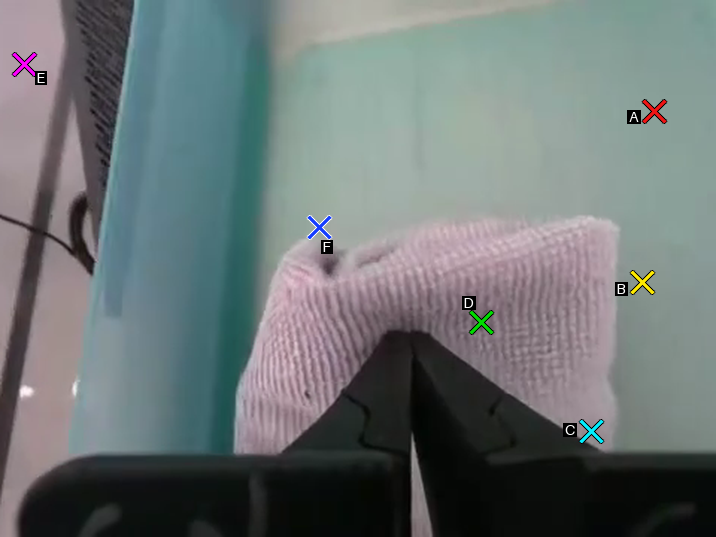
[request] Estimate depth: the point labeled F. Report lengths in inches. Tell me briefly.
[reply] The depth is 6.7 inches.
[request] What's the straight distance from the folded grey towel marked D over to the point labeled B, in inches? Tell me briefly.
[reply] Close to 2.6 inches.
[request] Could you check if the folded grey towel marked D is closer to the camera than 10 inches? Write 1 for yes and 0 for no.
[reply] 1
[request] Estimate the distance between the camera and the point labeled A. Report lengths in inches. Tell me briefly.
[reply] Close to 5.8 inches.
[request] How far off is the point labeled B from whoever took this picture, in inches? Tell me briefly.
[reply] Estimated at 5.4 inches.
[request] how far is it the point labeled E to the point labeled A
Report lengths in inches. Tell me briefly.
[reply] Looks like 74.9 inches.
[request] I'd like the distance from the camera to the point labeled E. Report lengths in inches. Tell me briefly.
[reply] 60.6 inches from the camera.
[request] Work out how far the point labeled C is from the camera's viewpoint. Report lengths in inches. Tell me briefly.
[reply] Somewhere near 4.2 inches.
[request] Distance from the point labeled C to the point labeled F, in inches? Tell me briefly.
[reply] About 4.1 inches.
